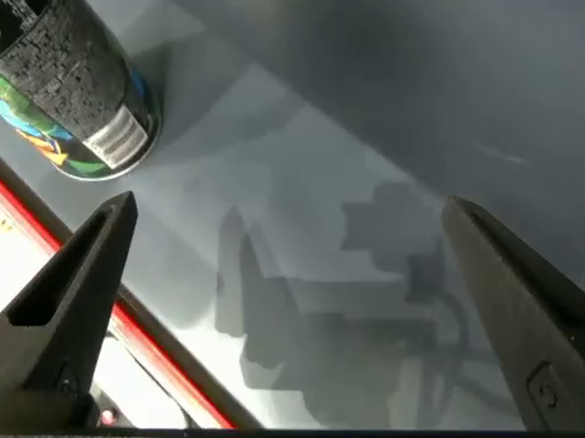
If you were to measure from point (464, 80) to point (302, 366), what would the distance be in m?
0.180

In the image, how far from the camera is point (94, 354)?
8.7 cm

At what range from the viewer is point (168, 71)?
22.4cm

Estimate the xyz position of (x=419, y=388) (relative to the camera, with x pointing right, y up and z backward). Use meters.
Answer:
(0.059, -0.079, -0.187)

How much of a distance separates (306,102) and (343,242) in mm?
81

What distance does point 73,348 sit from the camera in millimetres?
77

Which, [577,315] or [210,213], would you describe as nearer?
[577,315]

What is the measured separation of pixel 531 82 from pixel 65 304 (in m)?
0.256

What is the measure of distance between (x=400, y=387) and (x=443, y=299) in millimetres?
47

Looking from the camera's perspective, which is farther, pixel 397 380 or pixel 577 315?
pixel 397 380

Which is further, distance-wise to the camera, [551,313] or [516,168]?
[516,168]

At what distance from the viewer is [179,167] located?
0.691ft

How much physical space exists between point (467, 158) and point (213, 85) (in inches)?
5.69

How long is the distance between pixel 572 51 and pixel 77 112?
26.7 centimetres

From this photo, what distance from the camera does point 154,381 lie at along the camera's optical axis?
18.5cm

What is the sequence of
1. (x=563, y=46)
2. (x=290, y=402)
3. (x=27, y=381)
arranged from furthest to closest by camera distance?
(x=563, y=46) > (x=290, y=402) > (x=27, y=381)

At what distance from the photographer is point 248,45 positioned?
22.8 centimetres

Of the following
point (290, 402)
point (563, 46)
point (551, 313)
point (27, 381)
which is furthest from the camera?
point (563, 46)

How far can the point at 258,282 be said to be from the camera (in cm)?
19.7

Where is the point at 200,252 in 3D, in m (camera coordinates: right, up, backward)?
(-0.048, -0.017, -0.200)

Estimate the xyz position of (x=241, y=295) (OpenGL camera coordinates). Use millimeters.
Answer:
(-26, -38, -196)

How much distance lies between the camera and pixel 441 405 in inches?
7.31

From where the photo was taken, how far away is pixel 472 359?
19.2 centimetres
